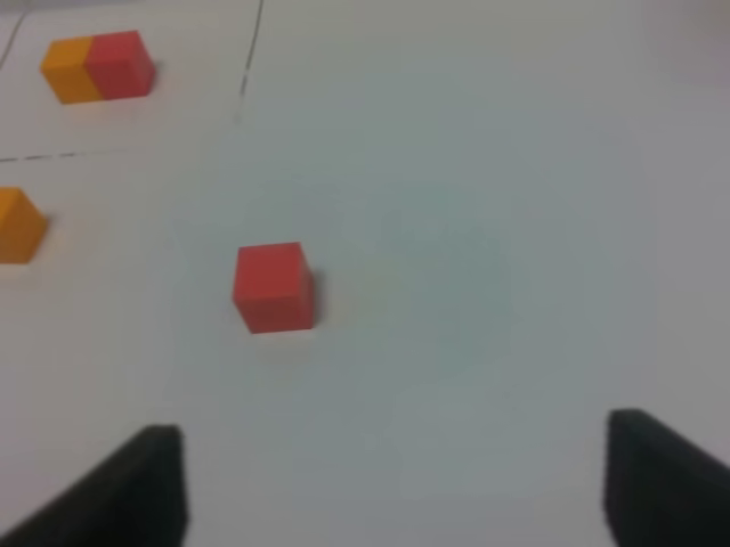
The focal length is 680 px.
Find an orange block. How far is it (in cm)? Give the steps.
Position in the image: (24, 225)
Edges: (23, 193), (23, 262)
Apparent size = 262 - 193 = 69 px
Actual size ≈ 4.7 cm
Depth = focal length · actual size / apparent size = 680 · 4.7 / 69 = 46.3 cm
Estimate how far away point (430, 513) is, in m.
0.333
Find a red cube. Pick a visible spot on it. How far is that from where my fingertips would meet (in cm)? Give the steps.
Where the fingertips would meet: at (389, 454), depth ≈ 12.0 cm
Red cube: at (275, 284), depth ≈ 38.4 cm
Forward = object depth - fingertip depth = 38.4 - 12.0 = 26.4 cm
Right of the fingertips ≈ -5.3 cm
Down from the fingertips ≈ -2.7 cm
Straight-line distance = √(forward² + right² + down²) = √(26.4² + (-5.3)² + (-2.7)²) = 27.1 cm
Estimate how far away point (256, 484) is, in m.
0.355
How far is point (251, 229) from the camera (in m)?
0.466
